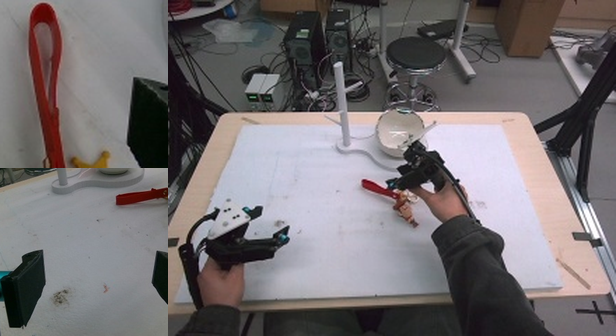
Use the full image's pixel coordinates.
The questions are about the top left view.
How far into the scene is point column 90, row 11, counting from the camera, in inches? about 8.4 in
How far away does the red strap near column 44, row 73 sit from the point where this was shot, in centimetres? about 19.3 cm
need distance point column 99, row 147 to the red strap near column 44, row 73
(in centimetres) about 5.3 cm
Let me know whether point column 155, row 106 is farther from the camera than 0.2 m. no
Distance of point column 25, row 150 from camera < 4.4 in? no
